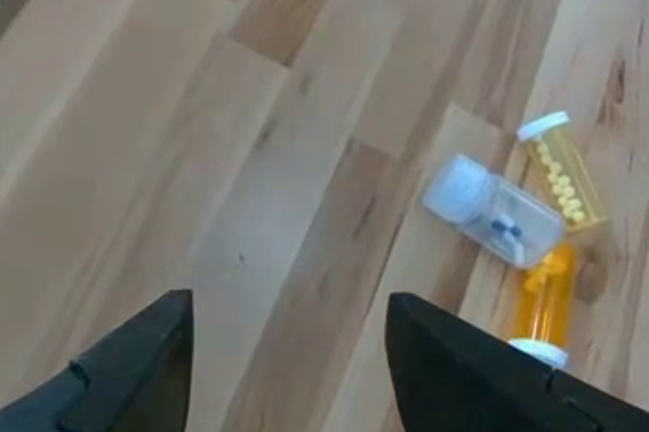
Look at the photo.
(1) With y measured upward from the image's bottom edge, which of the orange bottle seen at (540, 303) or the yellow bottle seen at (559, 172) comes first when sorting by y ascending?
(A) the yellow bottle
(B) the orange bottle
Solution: (B)
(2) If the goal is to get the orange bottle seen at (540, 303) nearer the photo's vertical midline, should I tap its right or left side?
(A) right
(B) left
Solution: (A)
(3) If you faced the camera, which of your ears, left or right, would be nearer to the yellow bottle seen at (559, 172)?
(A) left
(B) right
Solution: (A)
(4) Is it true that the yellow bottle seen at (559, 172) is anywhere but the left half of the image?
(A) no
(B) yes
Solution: (B)
